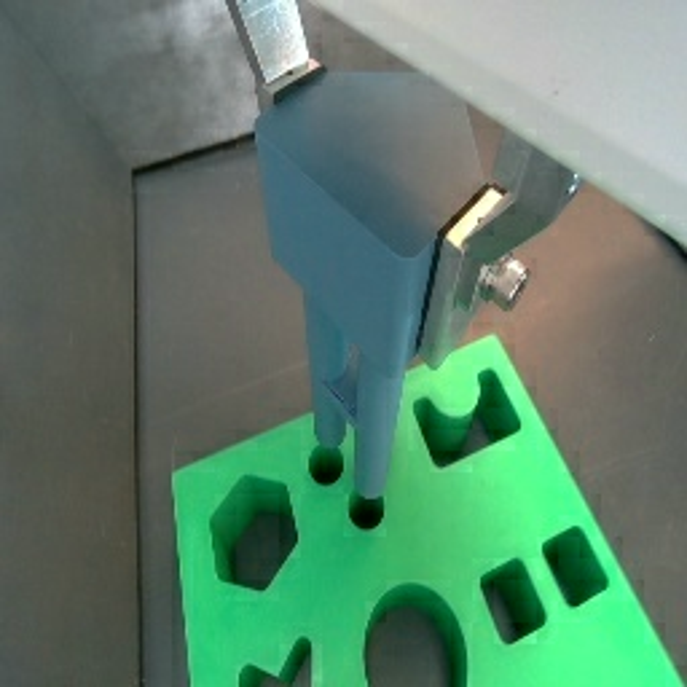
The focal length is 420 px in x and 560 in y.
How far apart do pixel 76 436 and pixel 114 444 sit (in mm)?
26

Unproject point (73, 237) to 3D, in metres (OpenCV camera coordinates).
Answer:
(-0.229, -0.071, 0.364)

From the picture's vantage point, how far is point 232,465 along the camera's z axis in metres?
0.263

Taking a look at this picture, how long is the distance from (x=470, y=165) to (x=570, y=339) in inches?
10.79

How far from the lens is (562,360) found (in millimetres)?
344

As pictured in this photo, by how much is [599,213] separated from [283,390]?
1.114 ft

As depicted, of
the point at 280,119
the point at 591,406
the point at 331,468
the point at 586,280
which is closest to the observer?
the point at 280,119

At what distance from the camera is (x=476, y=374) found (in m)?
0.284

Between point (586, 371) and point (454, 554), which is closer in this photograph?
point (454, 554)

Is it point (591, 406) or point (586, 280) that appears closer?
point (591, 406)

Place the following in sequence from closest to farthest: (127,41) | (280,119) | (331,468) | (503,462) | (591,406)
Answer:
(280,119), (503,462), (331,468), (591,406), (127,41)

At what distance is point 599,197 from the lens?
0.426 m

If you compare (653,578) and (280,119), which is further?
(653,578)

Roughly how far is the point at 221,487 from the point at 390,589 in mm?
110

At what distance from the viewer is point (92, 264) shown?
0.366 metres

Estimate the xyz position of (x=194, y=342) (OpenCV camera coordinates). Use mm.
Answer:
(-124, -3, 370)

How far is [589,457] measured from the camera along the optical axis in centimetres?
30.6

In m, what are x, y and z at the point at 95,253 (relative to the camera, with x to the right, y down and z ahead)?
(-0.216, -0.062, 0.374)

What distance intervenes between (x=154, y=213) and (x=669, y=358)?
0.493 meters

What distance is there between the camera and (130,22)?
452 millimetres

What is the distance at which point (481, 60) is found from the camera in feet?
0.246

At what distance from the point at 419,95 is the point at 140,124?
420 mm

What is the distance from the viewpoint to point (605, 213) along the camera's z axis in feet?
1.363
